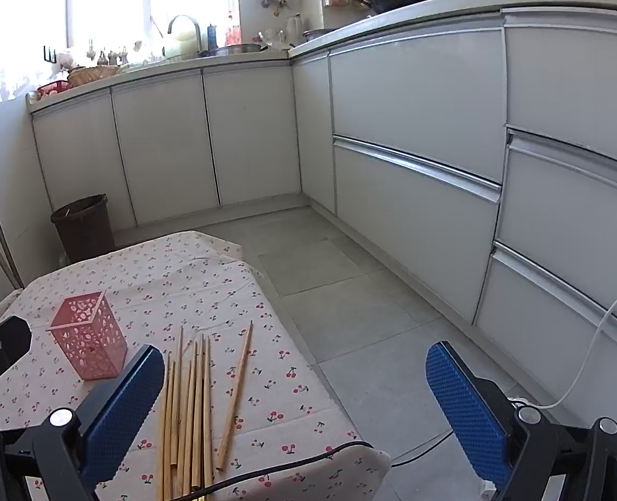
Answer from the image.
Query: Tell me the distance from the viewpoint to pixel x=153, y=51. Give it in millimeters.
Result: Around 1510 millimeters.
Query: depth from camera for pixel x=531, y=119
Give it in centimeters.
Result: I'd estimate 40.6 centimeters.
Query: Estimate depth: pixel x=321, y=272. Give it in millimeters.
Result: Depth: 1091 millimeters.
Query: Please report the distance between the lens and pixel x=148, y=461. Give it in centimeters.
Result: Approximately 26.0 centimeters.
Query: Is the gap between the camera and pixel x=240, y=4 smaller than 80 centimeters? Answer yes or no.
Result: No.
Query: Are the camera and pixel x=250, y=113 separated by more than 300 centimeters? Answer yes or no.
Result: No.
